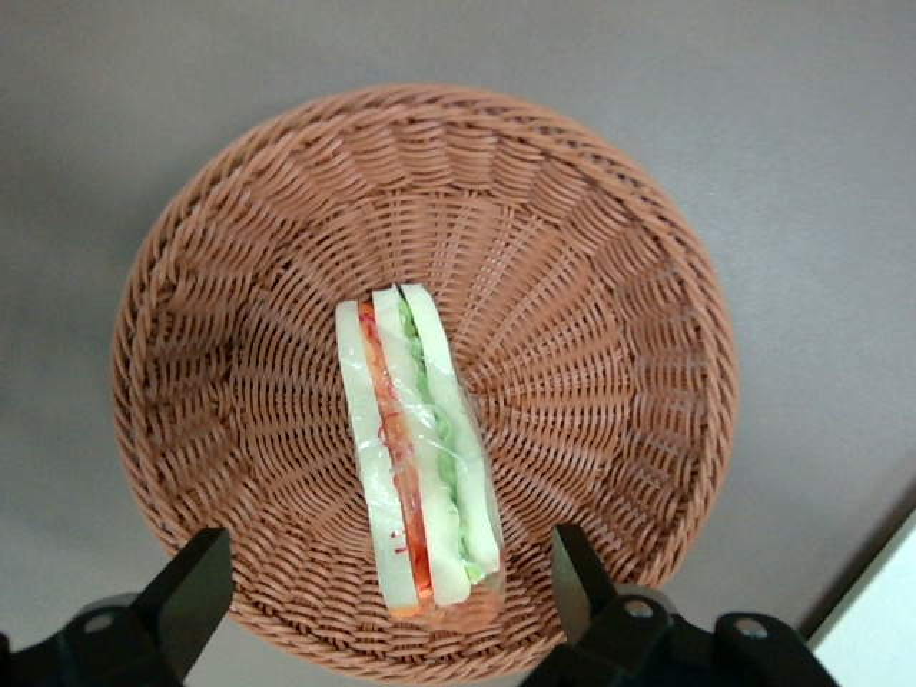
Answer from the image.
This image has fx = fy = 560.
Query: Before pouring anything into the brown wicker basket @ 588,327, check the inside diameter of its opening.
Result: 27.2 cm
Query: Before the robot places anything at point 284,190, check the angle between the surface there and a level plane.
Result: 60 deg
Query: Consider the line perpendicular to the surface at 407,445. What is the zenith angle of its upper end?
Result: 53 deg
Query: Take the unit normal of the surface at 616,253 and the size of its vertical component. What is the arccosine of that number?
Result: 61 deg
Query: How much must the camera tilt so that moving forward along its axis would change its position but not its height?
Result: 77 deg
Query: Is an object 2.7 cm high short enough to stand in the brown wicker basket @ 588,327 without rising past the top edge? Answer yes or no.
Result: Yes
